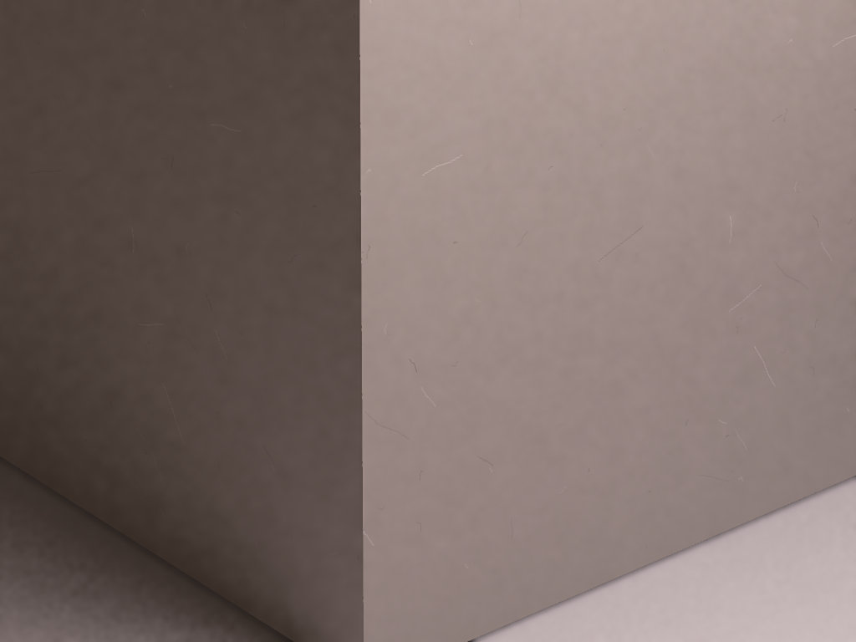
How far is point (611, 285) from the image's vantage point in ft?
2.645

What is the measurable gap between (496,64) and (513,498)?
0.117m

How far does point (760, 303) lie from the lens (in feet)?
2.776

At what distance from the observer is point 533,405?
80.2 centimetres

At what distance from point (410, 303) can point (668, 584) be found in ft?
0.417

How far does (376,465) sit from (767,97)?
0.142 meters

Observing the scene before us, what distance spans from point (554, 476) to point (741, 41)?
0.118 metres

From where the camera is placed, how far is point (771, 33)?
2.673ft

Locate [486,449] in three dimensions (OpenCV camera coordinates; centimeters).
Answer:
(1.4, 3.1, 79.6)

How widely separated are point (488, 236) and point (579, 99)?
4.0cm

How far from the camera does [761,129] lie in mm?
824

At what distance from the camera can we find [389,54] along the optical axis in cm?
73.2

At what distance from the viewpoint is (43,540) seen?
86.4 centimetres

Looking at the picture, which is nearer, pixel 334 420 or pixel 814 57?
pixel 334 420

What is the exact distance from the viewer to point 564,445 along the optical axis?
81.4 cm

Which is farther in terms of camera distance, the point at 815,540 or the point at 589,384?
the point at 815,540

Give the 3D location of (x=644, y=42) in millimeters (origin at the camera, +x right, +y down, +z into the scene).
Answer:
(52, -67, 786)

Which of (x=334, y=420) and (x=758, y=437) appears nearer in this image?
(x=334, y=420)

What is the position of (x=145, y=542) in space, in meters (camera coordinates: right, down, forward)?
(-0.075, 0.058, 0.858)

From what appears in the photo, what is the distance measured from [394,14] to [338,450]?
111 millimetres

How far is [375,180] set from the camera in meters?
0.742
